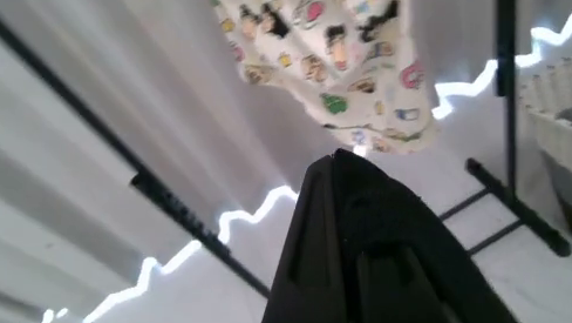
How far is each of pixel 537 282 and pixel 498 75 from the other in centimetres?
55.2

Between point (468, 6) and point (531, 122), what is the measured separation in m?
0.608

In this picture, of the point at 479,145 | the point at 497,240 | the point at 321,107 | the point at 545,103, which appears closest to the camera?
the point at 321,107

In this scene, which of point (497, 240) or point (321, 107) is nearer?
point (321, 107)

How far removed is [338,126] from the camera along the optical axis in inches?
27.75

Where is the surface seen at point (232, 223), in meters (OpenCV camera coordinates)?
(-0.201, 0.237, 1.451)

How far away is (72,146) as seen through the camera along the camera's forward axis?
111.4cm

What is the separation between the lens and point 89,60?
1.023 m

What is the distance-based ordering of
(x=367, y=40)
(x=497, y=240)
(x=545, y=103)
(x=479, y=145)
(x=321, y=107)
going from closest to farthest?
(x=367, y=40) < (x=321, y=107) < (x=545, y=103) < (x=497, y=240) < (x=479, y=145)

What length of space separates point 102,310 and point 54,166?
0.605 meters

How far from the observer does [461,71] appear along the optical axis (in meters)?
1.380

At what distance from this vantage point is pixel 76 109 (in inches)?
21.76

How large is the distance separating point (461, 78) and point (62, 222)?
1451mm

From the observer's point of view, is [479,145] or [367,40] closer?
[367,40]

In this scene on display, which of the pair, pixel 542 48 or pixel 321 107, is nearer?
pixel 321 107

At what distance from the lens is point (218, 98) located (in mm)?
1178

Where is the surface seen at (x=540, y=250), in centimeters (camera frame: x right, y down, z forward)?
(68.5, 24.0, 98.8)

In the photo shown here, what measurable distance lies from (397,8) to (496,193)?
888 mm

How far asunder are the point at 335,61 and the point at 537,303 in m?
0.833

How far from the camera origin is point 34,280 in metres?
1.310

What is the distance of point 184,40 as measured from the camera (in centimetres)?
105.5

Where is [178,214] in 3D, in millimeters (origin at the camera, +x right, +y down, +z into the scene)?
(-195, 97, 702)

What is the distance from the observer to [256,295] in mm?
1227
